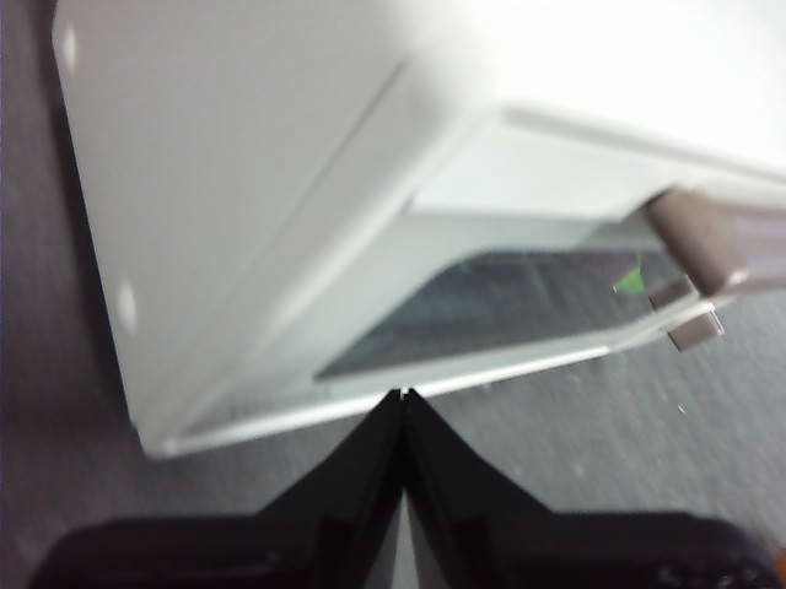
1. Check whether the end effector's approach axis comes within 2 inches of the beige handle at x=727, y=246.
No
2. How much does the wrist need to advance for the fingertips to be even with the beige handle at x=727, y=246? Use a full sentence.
Along where the gripper points, the separation between its tips and the beige handle at x=727, y=246 is 0.8 inches.
